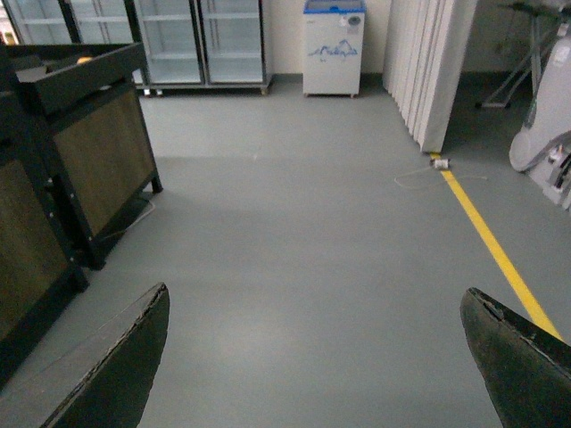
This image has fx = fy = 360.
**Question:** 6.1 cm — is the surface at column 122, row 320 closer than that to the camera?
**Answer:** no

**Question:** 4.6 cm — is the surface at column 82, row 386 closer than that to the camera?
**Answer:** no

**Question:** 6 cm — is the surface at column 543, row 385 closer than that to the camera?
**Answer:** no

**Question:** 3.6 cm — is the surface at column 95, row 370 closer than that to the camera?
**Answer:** no

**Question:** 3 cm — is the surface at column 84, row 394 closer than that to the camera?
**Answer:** no

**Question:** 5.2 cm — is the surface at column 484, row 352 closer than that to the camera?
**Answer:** no

